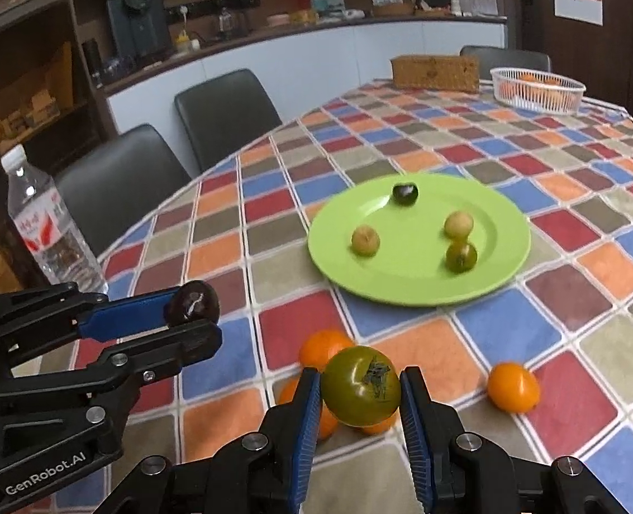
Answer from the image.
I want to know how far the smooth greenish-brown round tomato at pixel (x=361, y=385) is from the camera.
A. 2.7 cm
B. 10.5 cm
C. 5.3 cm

B

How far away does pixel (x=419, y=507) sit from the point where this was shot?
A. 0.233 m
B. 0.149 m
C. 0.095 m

B

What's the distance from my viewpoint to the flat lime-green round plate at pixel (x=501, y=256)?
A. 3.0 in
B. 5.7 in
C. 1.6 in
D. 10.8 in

D

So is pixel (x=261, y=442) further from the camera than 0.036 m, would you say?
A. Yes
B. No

A

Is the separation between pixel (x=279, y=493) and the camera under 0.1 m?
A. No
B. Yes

B

